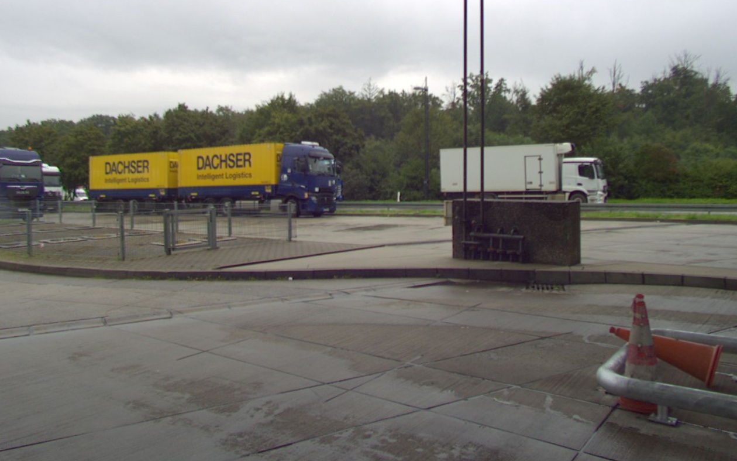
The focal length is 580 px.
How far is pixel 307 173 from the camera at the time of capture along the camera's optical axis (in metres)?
30.3

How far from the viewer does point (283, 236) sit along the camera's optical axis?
1459 centimetres

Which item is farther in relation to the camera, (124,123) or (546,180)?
(124,123)

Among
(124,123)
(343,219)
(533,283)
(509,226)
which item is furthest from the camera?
(124,123)

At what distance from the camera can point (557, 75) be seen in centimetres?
4527

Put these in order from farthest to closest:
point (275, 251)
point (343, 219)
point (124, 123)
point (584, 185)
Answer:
1. point (124, 123)
2. point (584, 185)
3. point (343, 219)
4. point (275, 251)

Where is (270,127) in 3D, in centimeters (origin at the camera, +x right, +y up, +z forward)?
(-900, 911, 5240)

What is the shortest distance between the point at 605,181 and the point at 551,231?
27.9 metres

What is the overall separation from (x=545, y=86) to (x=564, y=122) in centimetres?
481

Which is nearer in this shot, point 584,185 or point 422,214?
point 422,214

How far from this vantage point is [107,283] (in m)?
9.50

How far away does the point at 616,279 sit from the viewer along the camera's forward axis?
907 cm

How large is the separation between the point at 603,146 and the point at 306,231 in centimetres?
2933

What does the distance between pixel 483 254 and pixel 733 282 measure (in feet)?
12.0

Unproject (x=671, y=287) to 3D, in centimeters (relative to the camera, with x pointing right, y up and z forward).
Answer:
(425, -77, 856)

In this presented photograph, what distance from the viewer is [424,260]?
10.8 meters

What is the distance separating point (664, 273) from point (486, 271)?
100 inches

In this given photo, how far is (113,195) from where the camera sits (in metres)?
38.6

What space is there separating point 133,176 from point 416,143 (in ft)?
73.0

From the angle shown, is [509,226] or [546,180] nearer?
[509,226]

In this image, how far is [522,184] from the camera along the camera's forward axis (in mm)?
36805

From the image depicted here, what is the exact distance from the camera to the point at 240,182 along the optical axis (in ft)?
107

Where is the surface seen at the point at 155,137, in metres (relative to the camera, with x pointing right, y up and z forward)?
(-22.57, 9.49, 60.13)
